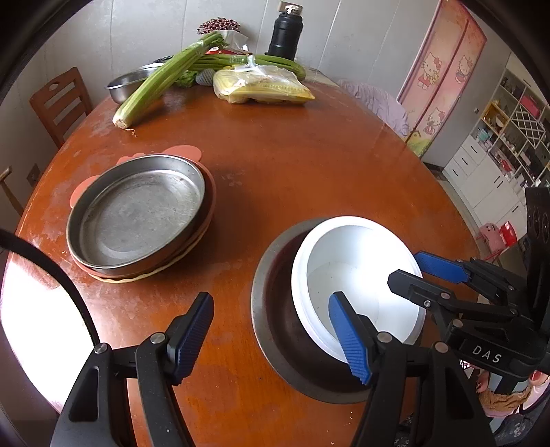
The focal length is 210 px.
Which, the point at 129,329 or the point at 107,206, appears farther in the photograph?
the point at 107,206

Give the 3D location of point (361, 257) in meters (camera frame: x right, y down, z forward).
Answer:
(0.077, 0.014, 0.171)

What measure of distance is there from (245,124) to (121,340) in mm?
348

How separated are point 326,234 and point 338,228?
13 millimetres

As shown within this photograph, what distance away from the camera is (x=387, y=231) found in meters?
0.155

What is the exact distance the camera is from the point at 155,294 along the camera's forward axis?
0.155 meters

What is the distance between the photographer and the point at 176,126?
0.959 ft

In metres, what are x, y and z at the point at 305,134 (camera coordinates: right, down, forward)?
(0.056, -0.185, 0.334)

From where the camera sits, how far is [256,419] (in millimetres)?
117

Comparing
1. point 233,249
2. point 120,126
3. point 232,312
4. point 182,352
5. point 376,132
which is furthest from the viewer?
point 376,132

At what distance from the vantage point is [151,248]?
14.6cm

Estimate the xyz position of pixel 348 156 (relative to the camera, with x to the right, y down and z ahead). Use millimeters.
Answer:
(129, -143, 323)

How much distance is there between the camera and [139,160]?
0.182 meters

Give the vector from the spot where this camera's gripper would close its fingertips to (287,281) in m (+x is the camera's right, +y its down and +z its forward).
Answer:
(0.010, -0.007, 0.012)

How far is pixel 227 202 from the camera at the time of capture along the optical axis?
221 mm

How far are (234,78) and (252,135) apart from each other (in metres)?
0.161

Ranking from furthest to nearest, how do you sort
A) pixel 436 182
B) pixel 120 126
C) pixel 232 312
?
pixel 436 182 > pixel 120 126 > pixel 232 312

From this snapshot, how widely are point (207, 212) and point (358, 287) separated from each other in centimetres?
14.3

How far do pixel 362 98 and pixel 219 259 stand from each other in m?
1.376

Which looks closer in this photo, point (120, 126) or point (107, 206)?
point (107, 206)

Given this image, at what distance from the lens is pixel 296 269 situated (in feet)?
0.414

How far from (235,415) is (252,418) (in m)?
0.013

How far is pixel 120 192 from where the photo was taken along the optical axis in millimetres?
175

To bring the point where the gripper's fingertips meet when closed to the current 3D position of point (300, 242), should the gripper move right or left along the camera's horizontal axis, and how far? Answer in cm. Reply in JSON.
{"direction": "right", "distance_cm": 2.1}

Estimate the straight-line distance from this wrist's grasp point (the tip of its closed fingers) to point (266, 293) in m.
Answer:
0.004

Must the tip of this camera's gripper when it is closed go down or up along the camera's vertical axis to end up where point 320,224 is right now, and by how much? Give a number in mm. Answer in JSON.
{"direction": "up", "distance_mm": 46}

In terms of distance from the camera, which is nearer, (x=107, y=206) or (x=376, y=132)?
(x=107, y=206)
